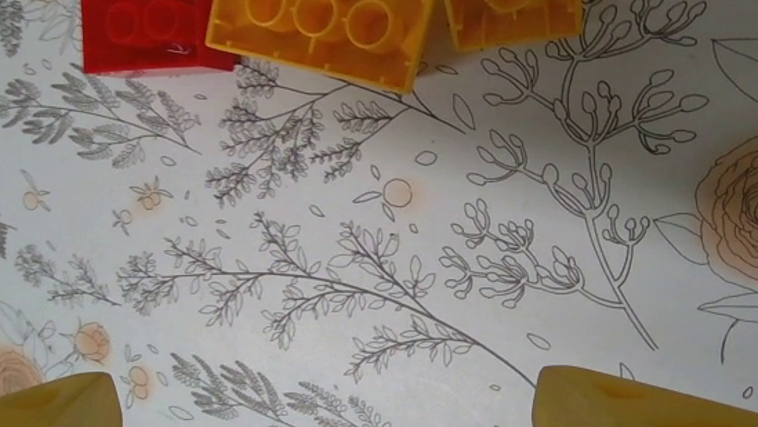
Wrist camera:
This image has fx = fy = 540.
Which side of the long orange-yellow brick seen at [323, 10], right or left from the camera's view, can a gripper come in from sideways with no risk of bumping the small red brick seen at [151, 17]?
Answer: right
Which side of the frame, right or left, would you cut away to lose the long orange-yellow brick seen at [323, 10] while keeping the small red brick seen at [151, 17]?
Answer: right
